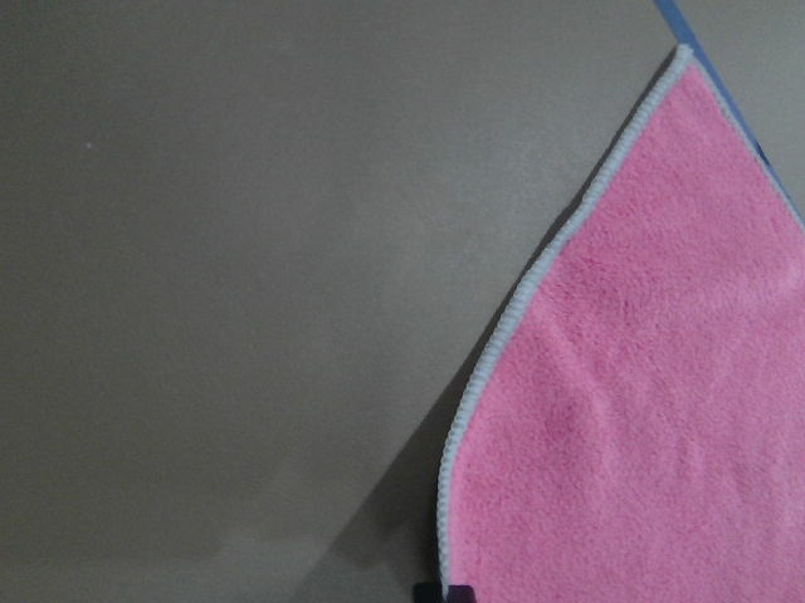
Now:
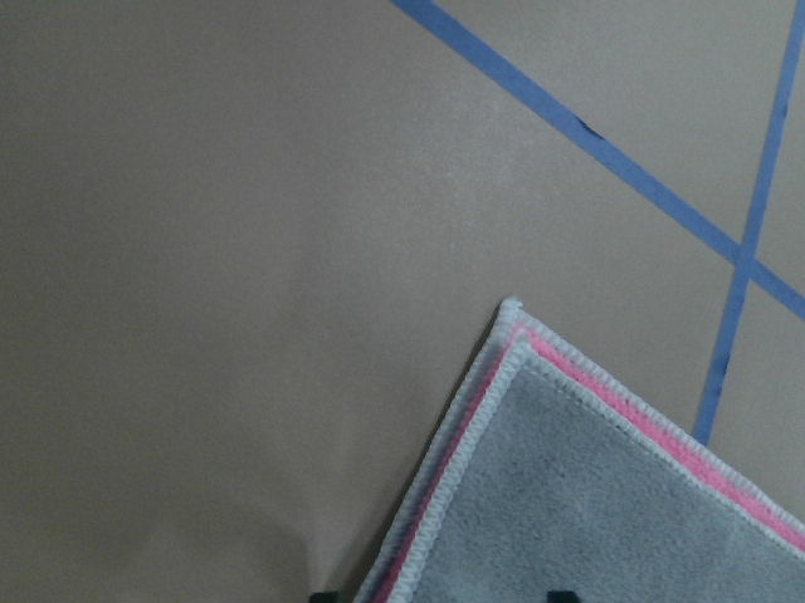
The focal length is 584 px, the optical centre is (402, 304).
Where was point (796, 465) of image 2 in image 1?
out of view
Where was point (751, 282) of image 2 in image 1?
out of view
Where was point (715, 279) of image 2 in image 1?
out of view
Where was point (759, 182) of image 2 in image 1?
out of view
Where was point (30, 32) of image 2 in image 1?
out of view
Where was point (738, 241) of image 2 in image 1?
out of view
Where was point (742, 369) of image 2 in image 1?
out of view
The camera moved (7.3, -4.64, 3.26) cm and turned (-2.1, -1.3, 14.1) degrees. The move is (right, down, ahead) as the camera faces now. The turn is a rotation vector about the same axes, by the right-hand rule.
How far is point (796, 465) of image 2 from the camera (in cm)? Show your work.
Match in image 1: out of view, so can't triangulate
Estimated depth ~ 25.8 cm
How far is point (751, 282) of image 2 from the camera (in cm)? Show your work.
Match in image 1: out of view, so can't triangulate
Estimated depth ~ 25.4 cm
